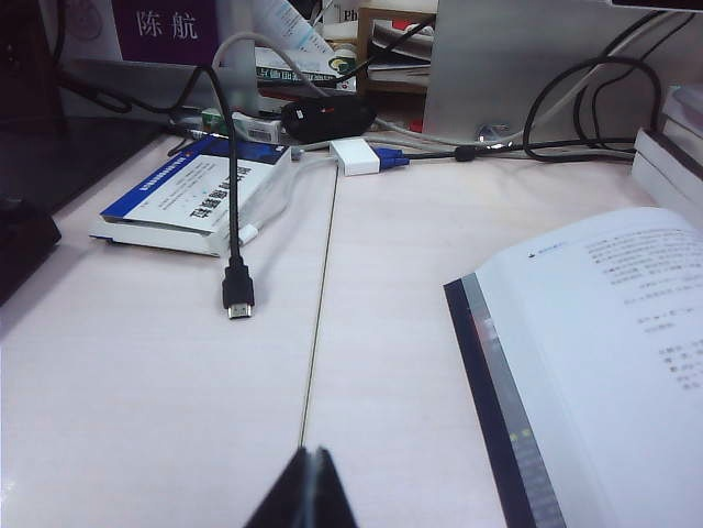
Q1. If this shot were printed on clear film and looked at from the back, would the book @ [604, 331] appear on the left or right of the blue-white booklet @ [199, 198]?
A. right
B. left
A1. B

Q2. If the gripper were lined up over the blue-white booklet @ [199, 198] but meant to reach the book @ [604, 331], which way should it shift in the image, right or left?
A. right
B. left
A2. A

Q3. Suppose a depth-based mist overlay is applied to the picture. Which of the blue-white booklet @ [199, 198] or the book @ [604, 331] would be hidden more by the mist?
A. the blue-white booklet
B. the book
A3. A

